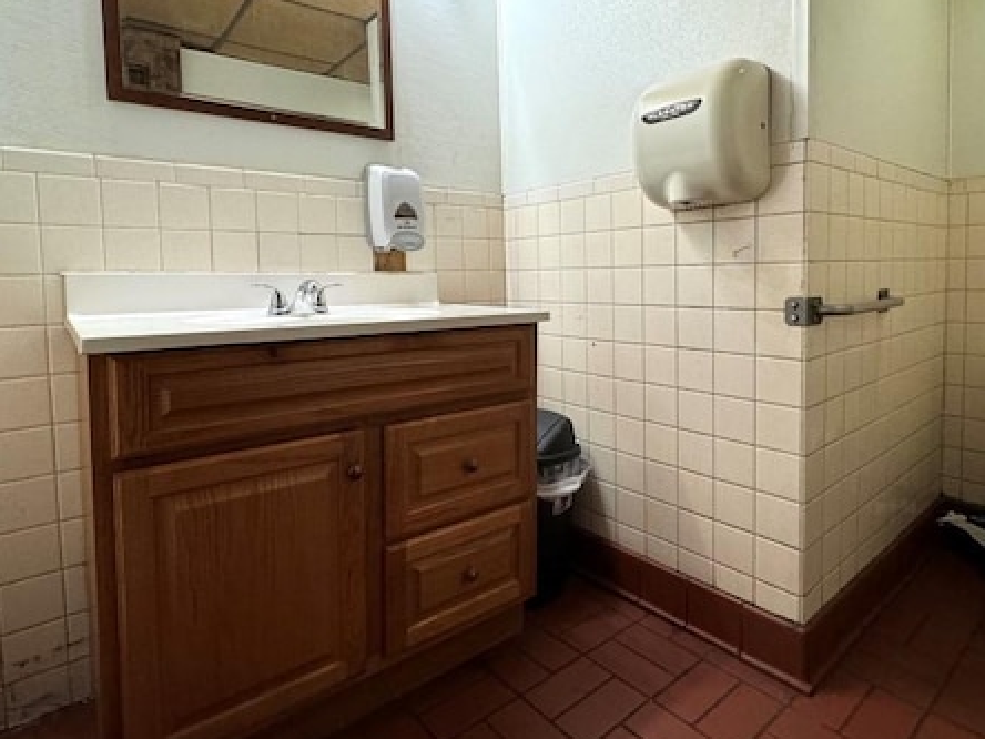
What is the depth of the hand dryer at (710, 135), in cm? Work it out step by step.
Edge pixels: (721, 62), (720, 206)
Real size ≈ 31.3 cm
Apparent size = √((721 − 720)² + (206 − 62)²) = 144 px
Focal length ≈ 570 px
Distance = focal length × real size / apparent size = 570 × 31.3 / 144 = 123.9 cm
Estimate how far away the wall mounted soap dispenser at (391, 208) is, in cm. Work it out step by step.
Edge pixels: (394, 166), (396, 251)
Real size ≈ 24.1 cm
Apparent size = √((396 − 394)² + (251 − 166)²) = 85 px
Distance = focal length × real size / apparent size = 570 × 24.1 / 85 = 161.6 cm
